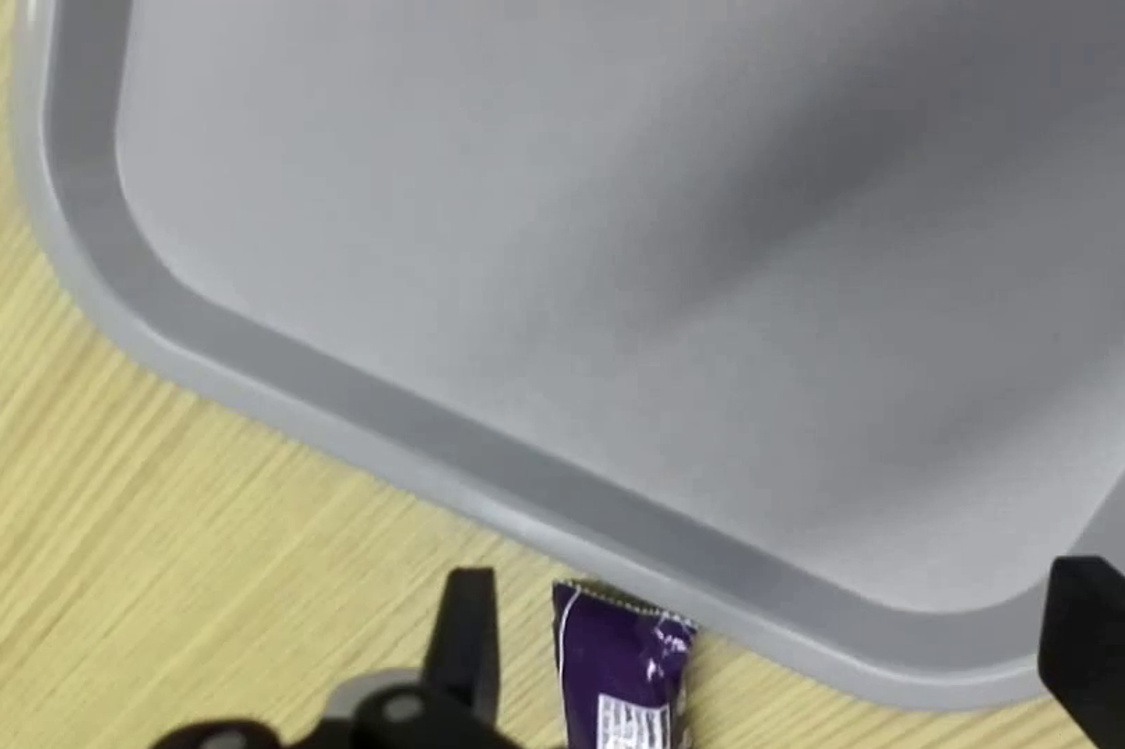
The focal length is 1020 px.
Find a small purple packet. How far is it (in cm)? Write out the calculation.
Position in the image: (628, 681)
Opposite edges: (562, 711), (685, 704)
Span in the image = sqrt((685 - 562)^2 + (711 - 704)^2) = 123 px
Real span ≈ 3.4 cm
Depth = focal length * real span / span in the image = 1020 * 3.4 / 123 = 28.2 cm
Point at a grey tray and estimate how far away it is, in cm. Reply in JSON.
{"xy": [460, 248], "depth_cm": 25.7}
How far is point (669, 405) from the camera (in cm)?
25.9
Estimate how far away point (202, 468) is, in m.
0.304
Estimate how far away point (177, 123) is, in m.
0.262
